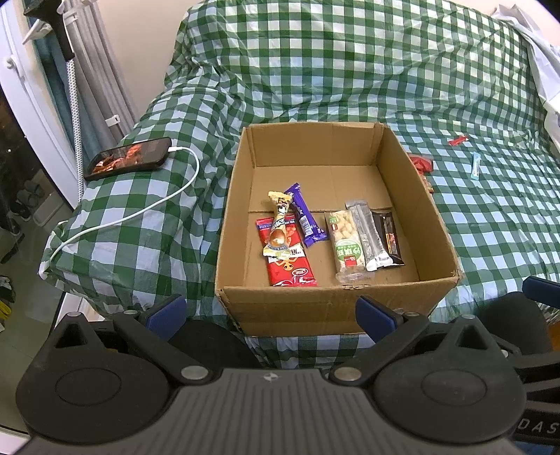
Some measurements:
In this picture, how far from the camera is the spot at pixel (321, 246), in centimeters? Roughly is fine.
40 cm, roughly.
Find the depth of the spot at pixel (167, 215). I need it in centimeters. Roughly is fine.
Maybe 35 cm.
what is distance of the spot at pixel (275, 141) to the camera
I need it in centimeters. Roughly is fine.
49 cm, roughly.
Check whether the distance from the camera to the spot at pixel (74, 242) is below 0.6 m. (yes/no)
Yes.
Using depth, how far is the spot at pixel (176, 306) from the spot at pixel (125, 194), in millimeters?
280 mm or so.
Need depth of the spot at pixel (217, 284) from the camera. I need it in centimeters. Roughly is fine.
It's about 26 cm away.
